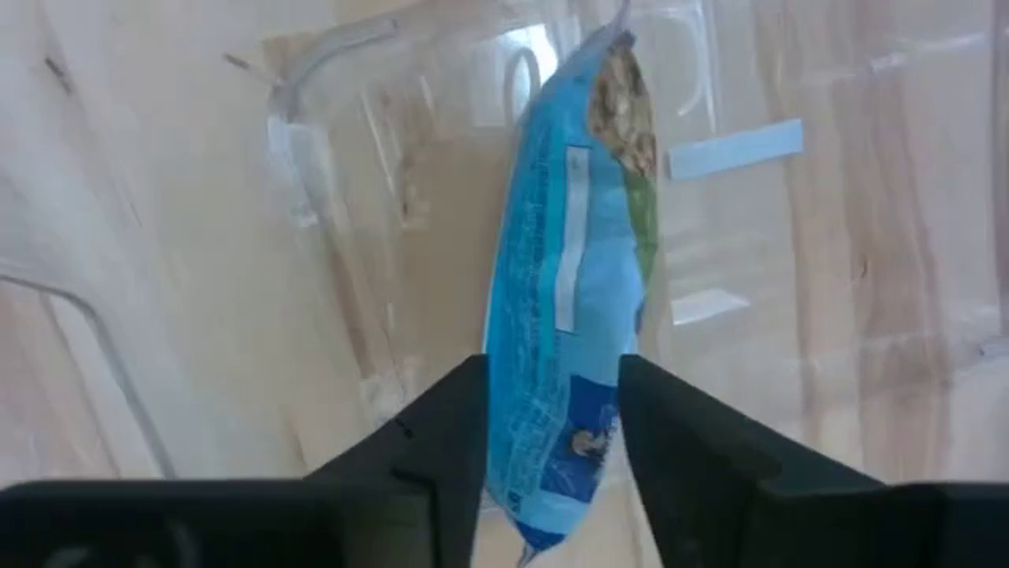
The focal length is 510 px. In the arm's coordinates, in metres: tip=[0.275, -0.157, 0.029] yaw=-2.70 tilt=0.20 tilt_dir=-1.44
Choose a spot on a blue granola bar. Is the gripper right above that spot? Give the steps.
Blue granola bar: at (562, 251)
Going straight down, the gripper lands at: (548, 359)
Gap right in the image: about 0.003 m
Gap up in the image: about 0.024 m
Image right, in the arm's axes = (cos(yaw), sin(yaw)) = (cos(-2.70), sin(-2.70)) = (-0.904, -0.427)
Image up, in the arm's axes = (-sin(yaw), cos(yaw)) = (0.427, -0.904)
Move = gap right * image right + gap up * image up = 0.003 * (-0.904, -0.427) + 0.024 * (0.427, -0.904) = (0.008, -0.023) m
New position = tip + move = (0.275, -0.157) + (0.008, -0.023) = (0.283, -0.180) m
Length of the move = sqrt(0.008^2 + (-0.023)^2) = 0.024 m
Lined up (within 0.02 m)? 0.024 >= 0.02, so no
